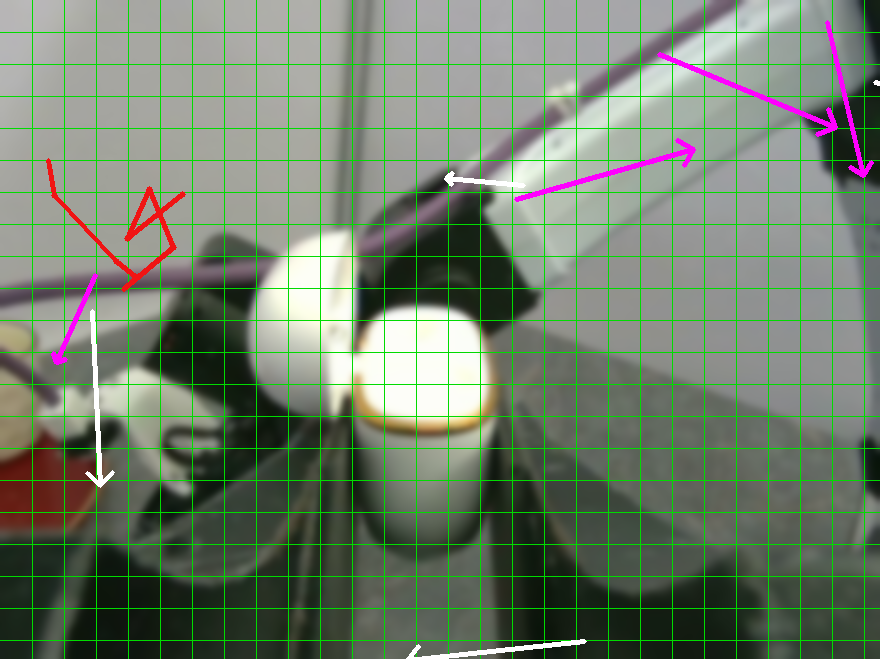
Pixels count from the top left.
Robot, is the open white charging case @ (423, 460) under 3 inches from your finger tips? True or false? True
